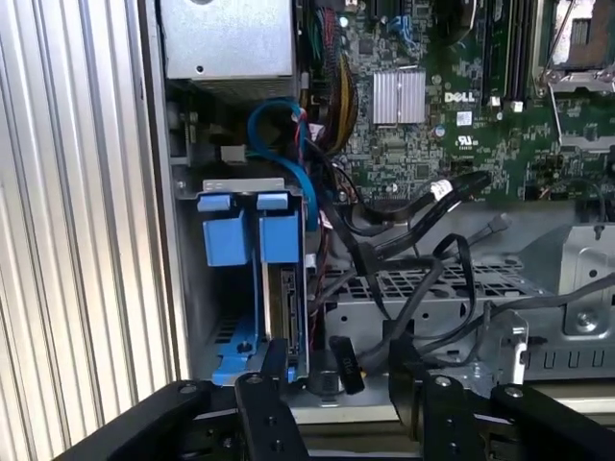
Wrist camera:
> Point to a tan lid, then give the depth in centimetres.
No tan lid visible
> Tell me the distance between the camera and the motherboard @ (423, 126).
33.0 cm
